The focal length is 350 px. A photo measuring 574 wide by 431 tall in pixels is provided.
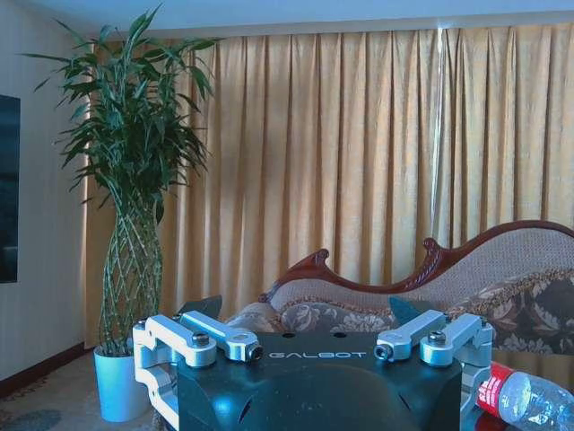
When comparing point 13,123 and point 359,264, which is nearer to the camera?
point 13,123

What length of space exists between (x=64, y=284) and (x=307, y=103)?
211.3 centimetres

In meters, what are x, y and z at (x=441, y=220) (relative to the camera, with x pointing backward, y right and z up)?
(-2.323, 1.013, -0.001)

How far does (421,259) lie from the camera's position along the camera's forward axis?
91.30 inches

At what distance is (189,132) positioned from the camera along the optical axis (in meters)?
1.967

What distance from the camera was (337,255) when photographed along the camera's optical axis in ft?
7.968

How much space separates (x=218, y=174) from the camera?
253.2cm

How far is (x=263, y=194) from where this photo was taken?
250.3 centimetres

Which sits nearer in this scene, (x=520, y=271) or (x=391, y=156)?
(x=520, y=271)

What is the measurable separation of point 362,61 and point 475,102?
0.800 metres

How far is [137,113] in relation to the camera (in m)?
1.771

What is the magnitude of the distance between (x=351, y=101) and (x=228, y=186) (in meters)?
1.035

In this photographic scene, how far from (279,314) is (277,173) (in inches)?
44.23

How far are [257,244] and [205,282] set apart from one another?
0.457 meters

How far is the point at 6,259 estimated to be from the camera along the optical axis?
1.755 m

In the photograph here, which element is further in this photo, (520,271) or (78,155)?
(78,155)

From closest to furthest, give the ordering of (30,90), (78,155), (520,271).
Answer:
(520,271) < (30,90) < (78,155)

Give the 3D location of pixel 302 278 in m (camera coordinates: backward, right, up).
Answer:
(-1.883, 0.077, -0.311)

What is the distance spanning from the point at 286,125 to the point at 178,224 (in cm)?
104.5

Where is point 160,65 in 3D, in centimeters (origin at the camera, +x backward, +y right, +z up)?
(-219.4, -79.6, 97.1)

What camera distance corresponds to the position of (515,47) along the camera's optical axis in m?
2.305

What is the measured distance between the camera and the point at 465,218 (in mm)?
2343

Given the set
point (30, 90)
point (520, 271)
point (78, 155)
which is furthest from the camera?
point (78, 155)
